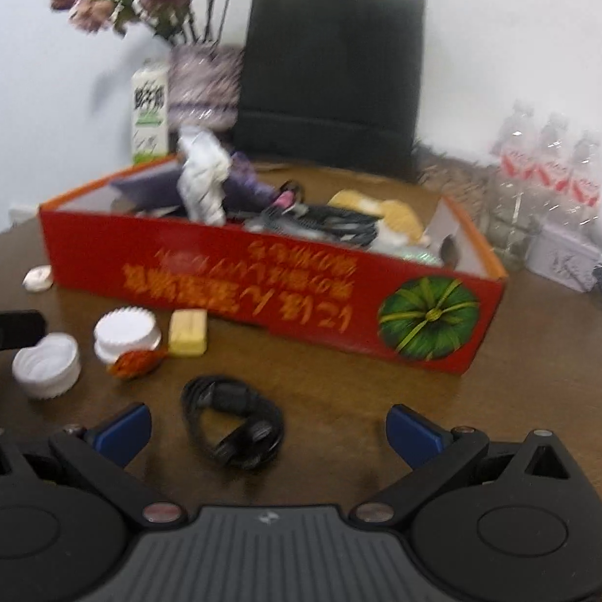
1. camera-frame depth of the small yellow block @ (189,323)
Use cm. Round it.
~22 cm
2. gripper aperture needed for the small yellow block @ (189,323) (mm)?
~23 mm
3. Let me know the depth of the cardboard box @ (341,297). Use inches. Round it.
~8 in
